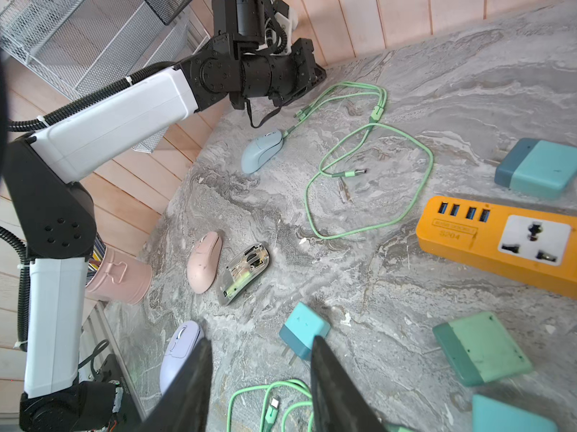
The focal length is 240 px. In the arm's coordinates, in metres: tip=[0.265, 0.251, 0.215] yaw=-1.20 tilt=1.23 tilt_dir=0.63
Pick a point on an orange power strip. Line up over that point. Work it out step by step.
Orange power strip: pixel (498, 248)
Going straight down, the gripper lands at: (394, 393)
Offset right in the picture ≈ 0.119 m
Offset up in the picture ≈ 0.089 m
Picture right, in the arm's axes = (cos(yaw), sin(yaw)) = (cos(-1.20), sin(-1.20)) = (0.362, -0.932)
Picture up, in the arm's axes = (-sin(yaw), cos(yaw)) = (0.932, 0.362)
Move = offset right · picture right + offset up · picture up = 0.119 · (0.362, -0.932) + 0.089 · (0.932, 0.362) = (0.126, -0.079) m
Goal = tip + move = (0.265, 0.251) + (0.126, -0.079) = (0.391, 0.172) m
Length of the move = √(0.126² + (-0.079)²) = 0.149 m
Lined up to begin with (within 0.02 m)? 0.149 ≥ 0.02, so no
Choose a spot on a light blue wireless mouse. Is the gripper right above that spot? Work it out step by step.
Light blue wireless mouse: pixel (263, 147)
Going straight down, the gripper lands at: (394, 393)
Offset right in the picture ≈ -0.120 m
Offset up in the picture ≈ 0.388 m
Picture right, in the arm's axes = (cos(yaw), sin(yaw)) = (cos(-1.20), sin(-1.20)) = (0.362, -0.932)
Picture up, in the arm's axes = (-sin(yaw), cos(yaw)) = (0.932, 0.362)
Move = offset right · picture right + offset up · picture up = -0.120 · (0.362, -0.932) + 0.388 · (0.932, 0.362) = (0.318, 0.252) m
Goal = tip + move = (0.265, 0.251) + (0.318, 0.252) = (0.583, 0.503) m
Length of the move = √(0.318² + 0.252²) = 0.406 m
Lined up (within 0.02 m)? 0.406 ≥ 0.02, so no
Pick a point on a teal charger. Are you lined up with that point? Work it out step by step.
Teal charger: pixel (304, 326)
Going straight down, the gripper lands at: (394, 393)
Offset right in the picture ≈ -0.070 m
Offset up in the picture ≈ 0.059 m
Picture right, in the arm's axes = (cos(yaw), sin(yaw)) = (cos(-1.20), sin(-1.20)) = (0.362, -0.932)
Picture up, in the arm's axes = (-sin(yaw), cos(yaw)) = (0.932, 0.362)
Move = offset right · picture right + offset up · picture up = -0.070 · (0.362, -0.932) + 0.059 · (0.932, 0.362) = (0.030, 0.087) m
Goal = tip + move = (0.265, 0.251) + (0.030, 0.087) = (0.295, 0.338) m
Length of the move = √(0.030² + 0.087²) = 0.092 m
Lined up (within 0.02 m)? 0.092 ≥ 0.02, so no
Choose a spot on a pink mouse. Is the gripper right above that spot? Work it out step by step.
Pink mouse: pixel (203, 261)
Going straight down, the gripper lands at: (394, 393)
Offset right in the picture ≈ -0.251 m
Offset up in the picture ≈ 0.187 m
Picture right, in the arm's axes = (cos(yaw), sin(yaw)) = (cos(-1.20), sin(-1.20)) = (0.362, -0.932)
Picture up, in the arm's axes = (-sin(yaw), cos(yaw)) = (0.932, 0.362)
Move = offset right · picture right + offset up · picture up = -0.251 · (0.362, -0.932) + 0.187 · (0.932, 0.362) = (0.083, 0.302) m
Goal = tip + move = (0.265, 0.251) + (0.083, 0.302) = (0.348, 0.553) m
Length of the move = √(0.083² + 0.302²) = 0.313 m
Lined up (within 0.02 m)? 0.313 ≥ 0.02, so no
